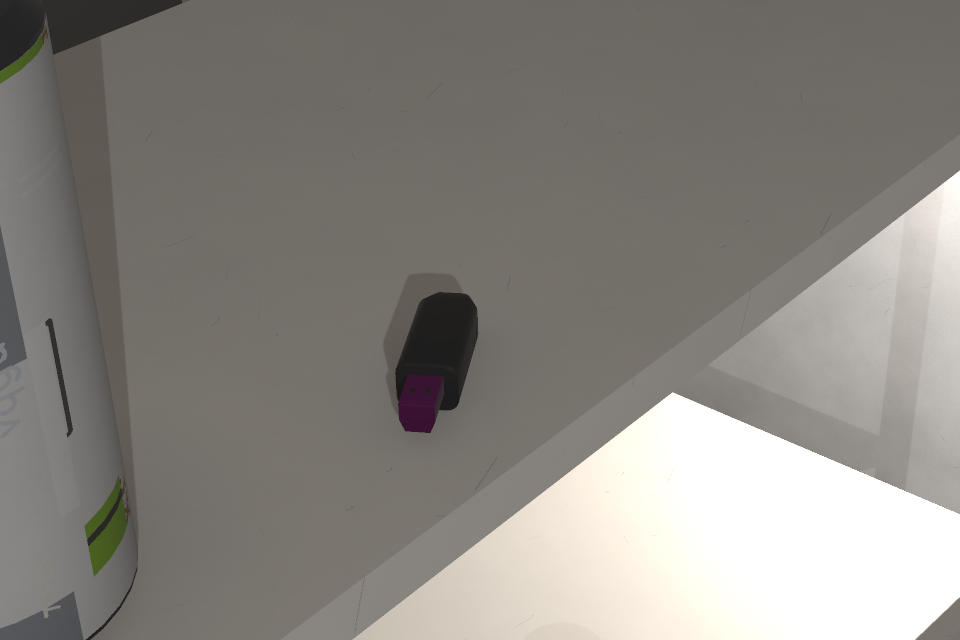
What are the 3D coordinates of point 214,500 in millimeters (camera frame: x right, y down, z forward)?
(-56, 38, 362)

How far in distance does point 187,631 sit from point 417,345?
0.09 m

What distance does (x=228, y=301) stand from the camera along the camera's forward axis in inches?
16.94

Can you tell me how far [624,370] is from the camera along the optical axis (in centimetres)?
39.9

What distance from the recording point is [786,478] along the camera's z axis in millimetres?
741

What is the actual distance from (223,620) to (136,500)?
1.75 inches

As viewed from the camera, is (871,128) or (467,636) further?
(467,636)

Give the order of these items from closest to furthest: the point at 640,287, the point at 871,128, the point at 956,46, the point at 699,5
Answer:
1. the point at 640,287
2. the point at 871,128
3. the point at 956,46
4. the point at 699,5

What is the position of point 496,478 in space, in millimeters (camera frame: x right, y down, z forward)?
(4, 34, 366)

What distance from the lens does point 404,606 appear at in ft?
2.23

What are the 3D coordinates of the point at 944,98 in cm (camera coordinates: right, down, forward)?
(14.0, -6.7, 51.9)

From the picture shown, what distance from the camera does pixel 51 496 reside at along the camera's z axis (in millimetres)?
300

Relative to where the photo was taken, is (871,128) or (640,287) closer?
(640,287)

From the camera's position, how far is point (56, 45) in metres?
1.04

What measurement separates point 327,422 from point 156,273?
0.08 metres

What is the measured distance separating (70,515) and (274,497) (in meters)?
0.06

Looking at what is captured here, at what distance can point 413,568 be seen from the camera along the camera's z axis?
0.35 metres

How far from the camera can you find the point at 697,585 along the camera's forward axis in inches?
26.92

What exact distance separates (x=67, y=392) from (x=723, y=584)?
43.2 centimetres

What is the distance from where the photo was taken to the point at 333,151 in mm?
500

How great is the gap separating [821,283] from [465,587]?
32.3cm

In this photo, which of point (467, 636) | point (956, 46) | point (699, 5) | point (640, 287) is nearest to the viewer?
point (640, 287)
